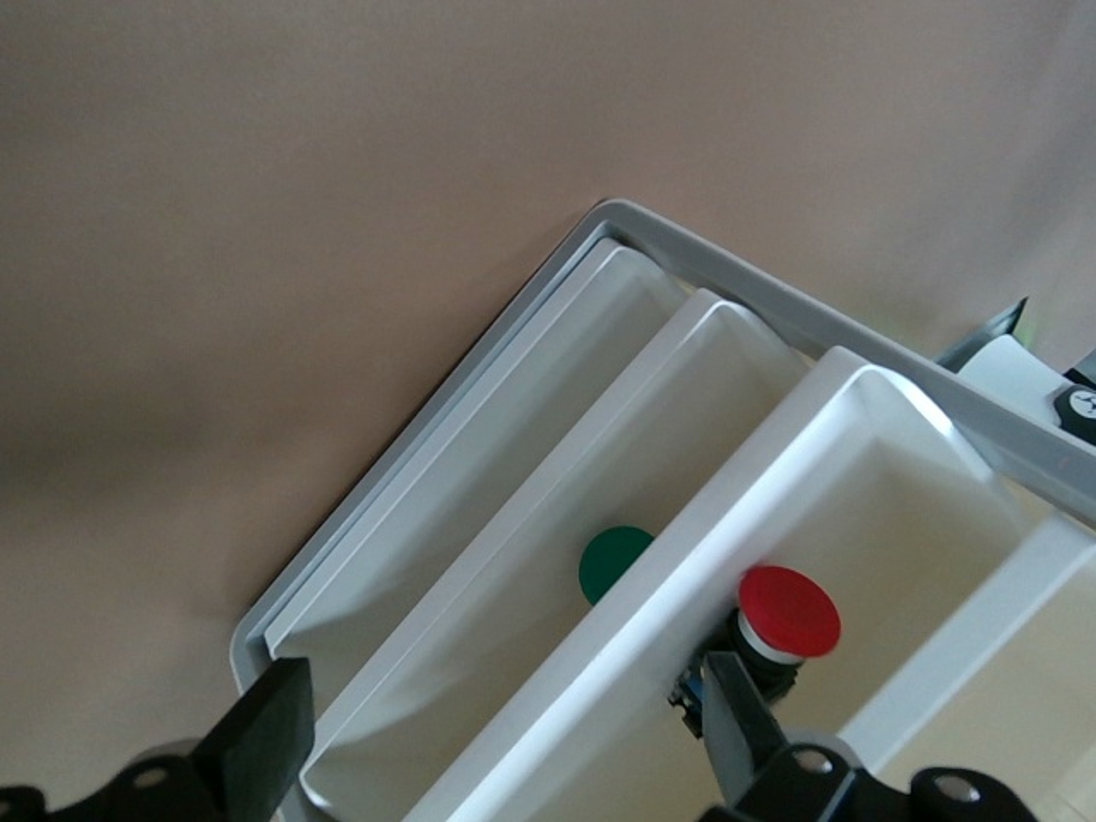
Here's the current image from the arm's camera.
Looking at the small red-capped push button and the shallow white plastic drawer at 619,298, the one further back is the shallow white plastic drawer.
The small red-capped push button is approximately 36 mm in width.
